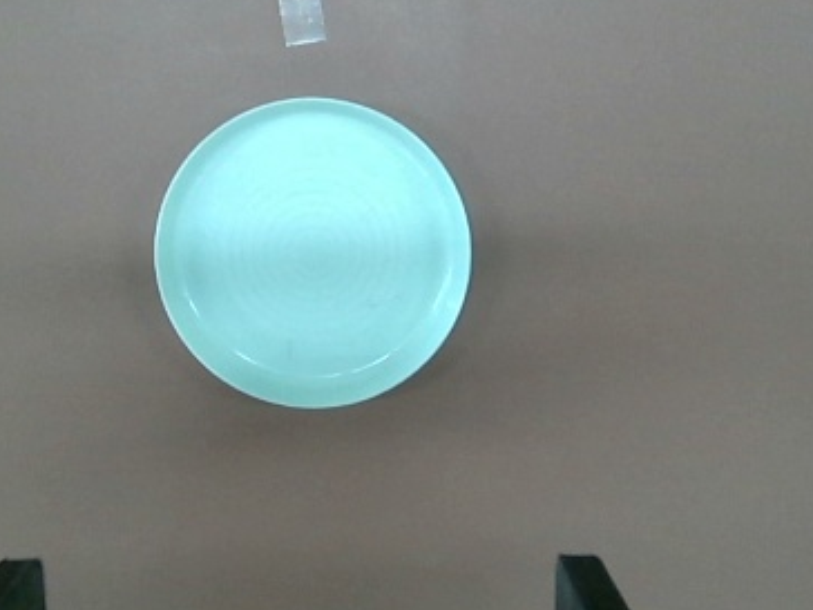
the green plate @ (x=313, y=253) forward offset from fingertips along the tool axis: 0.36 m.
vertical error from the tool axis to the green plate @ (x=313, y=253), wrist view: Up by 0.03 m.
